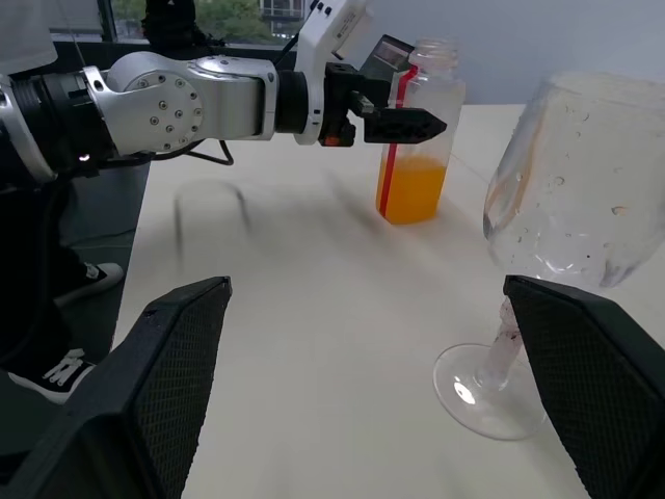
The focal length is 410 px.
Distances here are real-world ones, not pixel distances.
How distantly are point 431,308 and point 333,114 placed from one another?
0.178 meters

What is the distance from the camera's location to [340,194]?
43.4cm

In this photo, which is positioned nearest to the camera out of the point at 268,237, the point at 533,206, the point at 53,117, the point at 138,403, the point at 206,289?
the point at 138,403

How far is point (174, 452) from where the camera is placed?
67 mm

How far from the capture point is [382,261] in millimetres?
342

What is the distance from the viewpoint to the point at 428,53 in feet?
1.074

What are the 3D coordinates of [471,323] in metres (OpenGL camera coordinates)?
(0.103, -0.049, -0.286)

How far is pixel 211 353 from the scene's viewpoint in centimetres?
8.8

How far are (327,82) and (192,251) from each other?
176 millimetres

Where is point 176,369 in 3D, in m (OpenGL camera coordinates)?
(-0.026, -0.020, -0.070)

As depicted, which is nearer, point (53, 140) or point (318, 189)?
point (53, 140)

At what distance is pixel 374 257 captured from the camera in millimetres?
345

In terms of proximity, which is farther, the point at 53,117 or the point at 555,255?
the point at 53,117

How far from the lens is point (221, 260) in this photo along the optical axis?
328 millimetres

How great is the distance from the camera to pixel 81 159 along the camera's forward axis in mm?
280

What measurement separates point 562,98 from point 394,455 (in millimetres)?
177

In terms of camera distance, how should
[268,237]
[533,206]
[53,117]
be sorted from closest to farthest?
[533,206]
[53,117]
[268,237]

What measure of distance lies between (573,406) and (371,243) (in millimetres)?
288

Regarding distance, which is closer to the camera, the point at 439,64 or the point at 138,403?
the point at 138,403

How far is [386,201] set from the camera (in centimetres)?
38.9

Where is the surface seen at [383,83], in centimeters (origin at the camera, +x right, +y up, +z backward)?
(5.0, 14.7, -34.7)

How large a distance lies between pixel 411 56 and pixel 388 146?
7.7 cm

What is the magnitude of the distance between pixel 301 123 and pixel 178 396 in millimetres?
296
